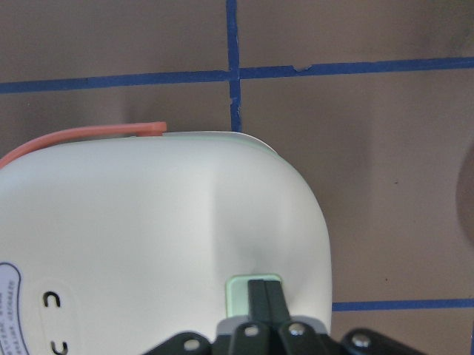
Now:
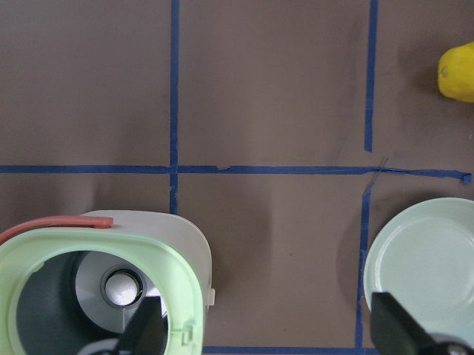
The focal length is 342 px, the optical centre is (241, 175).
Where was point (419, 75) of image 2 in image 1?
out of view
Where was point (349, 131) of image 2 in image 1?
out of view
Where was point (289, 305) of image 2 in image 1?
[392, 249]
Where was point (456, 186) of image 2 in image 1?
out of view
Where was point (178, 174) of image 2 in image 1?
[241, 81]
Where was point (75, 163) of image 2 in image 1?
[100, 74]
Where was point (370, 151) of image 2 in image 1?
out of view
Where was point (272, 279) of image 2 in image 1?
[369, 216]
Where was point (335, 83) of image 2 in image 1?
out of view
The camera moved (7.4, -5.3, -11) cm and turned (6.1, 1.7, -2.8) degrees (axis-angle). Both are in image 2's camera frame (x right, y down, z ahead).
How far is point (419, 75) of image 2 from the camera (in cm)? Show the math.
Match in image 1: out of view, so can't triangulate
Depth by eye ~ 42.3 cm
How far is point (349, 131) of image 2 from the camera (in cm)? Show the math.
Match in image 1: out of view, so can't triangulate
Depth by eye ~ 42.9 cm
